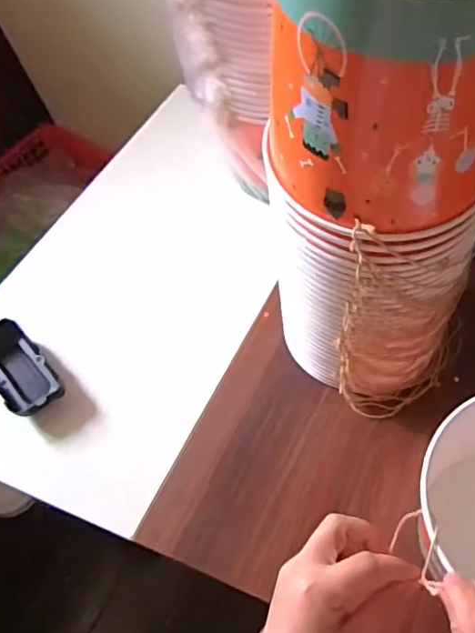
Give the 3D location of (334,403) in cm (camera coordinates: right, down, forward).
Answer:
(10.2, 8.9, 51.1)

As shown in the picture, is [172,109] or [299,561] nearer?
[299,561]

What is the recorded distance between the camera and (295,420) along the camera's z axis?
51.1 cm

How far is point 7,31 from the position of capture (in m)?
1.086

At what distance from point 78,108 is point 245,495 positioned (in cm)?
103.3

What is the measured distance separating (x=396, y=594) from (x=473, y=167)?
26.3 cm

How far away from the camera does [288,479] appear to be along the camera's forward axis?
480mm

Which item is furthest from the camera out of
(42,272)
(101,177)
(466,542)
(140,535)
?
(101,177)

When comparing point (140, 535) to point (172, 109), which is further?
point (172, 109)

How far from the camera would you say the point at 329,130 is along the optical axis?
0.277m

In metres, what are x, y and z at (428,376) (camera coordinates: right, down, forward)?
(0.198, 0.063, 0.502)

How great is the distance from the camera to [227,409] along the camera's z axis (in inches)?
20.81

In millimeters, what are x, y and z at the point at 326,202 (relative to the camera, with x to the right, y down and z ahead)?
(57, -68, 315)

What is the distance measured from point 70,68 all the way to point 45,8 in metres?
0.113

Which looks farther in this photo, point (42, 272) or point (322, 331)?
point (42, 272)

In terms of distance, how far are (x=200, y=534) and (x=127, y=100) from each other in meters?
1.131

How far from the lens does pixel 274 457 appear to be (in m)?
0.493

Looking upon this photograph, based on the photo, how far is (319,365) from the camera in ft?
1.625

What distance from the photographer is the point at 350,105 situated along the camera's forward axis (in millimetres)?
259

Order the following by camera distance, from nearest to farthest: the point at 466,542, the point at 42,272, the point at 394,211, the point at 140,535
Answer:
the point at 394,211, the point at 466,542, the point at 140,535, the point at 42,272

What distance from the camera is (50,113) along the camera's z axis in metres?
1.197

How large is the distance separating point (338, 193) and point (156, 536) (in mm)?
335

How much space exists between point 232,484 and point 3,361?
27.9 cm
